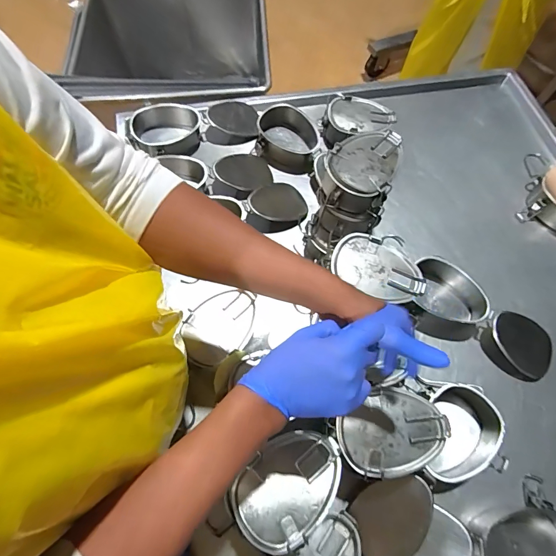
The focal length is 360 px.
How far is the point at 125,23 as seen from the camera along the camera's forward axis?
1.627 metres

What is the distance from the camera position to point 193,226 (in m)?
0.379

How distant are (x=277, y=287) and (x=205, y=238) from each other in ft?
0.322

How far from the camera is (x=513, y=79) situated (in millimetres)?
1025

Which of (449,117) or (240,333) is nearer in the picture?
(240,333)

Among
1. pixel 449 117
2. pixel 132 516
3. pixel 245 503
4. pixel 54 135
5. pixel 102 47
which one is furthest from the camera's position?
pixel 102 47

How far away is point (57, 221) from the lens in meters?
0.249

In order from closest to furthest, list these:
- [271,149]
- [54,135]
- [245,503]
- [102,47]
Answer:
[54,135] < [245,503] < [271,149] < [102,47]

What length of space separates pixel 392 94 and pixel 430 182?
0.946 ft

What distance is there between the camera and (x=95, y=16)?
1381 millimetres

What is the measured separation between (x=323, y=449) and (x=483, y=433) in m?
0.312

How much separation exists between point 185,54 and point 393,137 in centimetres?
141.5

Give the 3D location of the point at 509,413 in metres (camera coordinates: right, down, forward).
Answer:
(0.427, 0.250, 0.685)

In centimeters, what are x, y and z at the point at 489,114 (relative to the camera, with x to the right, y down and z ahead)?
(58.3, -45.2, 100.8)

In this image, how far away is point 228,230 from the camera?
0.394m

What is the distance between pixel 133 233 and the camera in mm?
358

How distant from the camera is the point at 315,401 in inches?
14.06

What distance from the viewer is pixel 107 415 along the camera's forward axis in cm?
27.9

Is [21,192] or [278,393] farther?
[278,393]

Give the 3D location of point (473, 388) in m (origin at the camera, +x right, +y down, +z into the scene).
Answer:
(0.342, 0.194, 0.647)

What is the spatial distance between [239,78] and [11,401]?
179.5cm

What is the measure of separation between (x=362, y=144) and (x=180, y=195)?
0.420m
